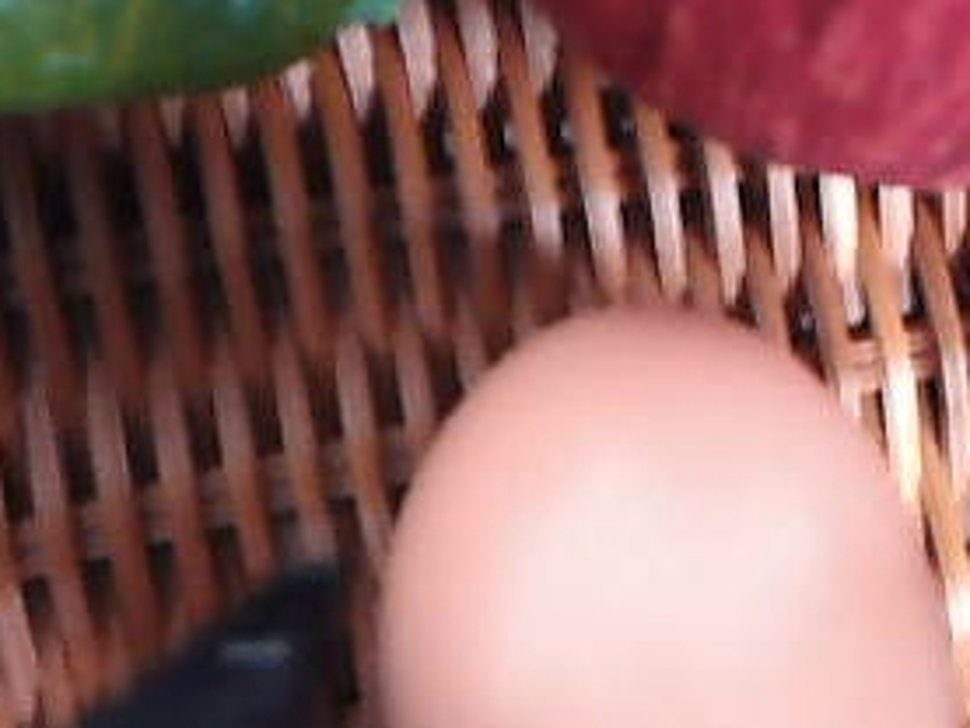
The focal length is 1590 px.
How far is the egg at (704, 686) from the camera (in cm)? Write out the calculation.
Real size ~ 4.1 cm
Opposite edges: (376, 686), (957, 686)
Size in pixels = 957 - 376 = 581 px
Depth = focal length * real size / size in pixels = 1590 * 4.1 / 581 = 11.2 cm
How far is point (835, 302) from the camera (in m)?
0.144
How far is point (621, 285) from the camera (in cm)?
14.1
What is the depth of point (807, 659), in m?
0.105
